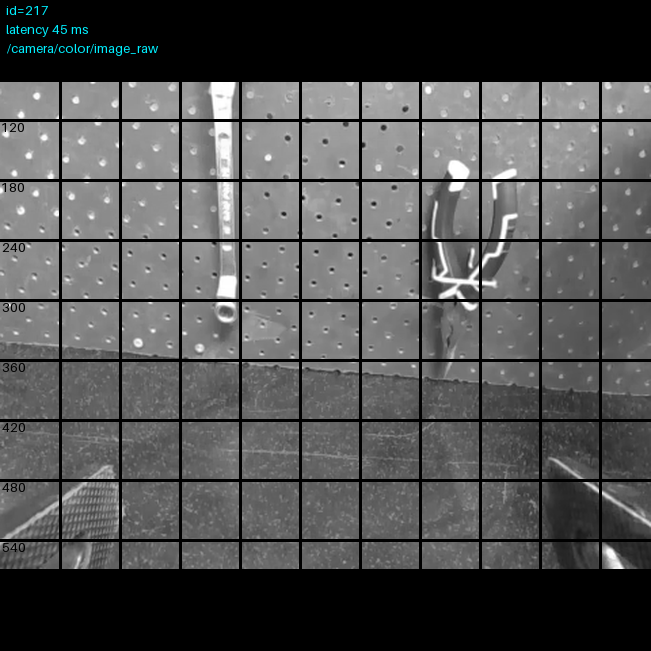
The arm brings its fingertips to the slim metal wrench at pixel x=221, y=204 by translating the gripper 9 centimetres to the left, 1 centimetre up and 24 centimetres forward.
